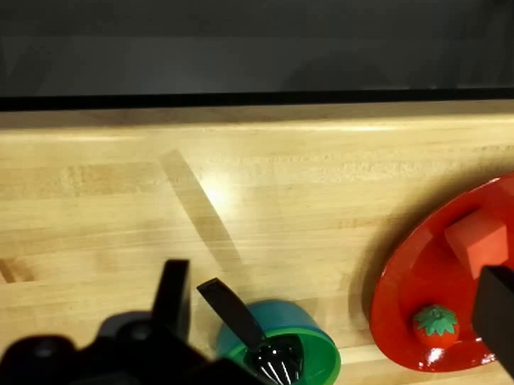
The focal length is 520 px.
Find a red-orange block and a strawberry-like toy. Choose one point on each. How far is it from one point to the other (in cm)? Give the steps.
Red-orange block: at (480, 242), depth ≈ 44.0 cm
Strawberry-like toy: at (436, 326), depth ≈ 52.9 cm
Offset across the image ≈ 8.9 cm
Depth offset = 52.9 − 44.0 = 8.9 cm
Total distance = √(offset across the image² + depth offset²) = √(8.9² + 8.9²) = 12.6 cm
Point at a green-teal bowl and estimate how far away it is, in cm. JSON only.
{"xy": [321, 363], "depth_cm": 50.2}
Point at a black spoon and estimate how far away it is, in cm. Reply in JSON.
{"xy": [231, 313], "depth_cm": 38.4}
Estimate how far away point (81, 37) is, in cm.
133.8
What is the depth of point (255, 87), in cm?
151.2
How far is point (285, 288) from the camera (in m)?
0.489
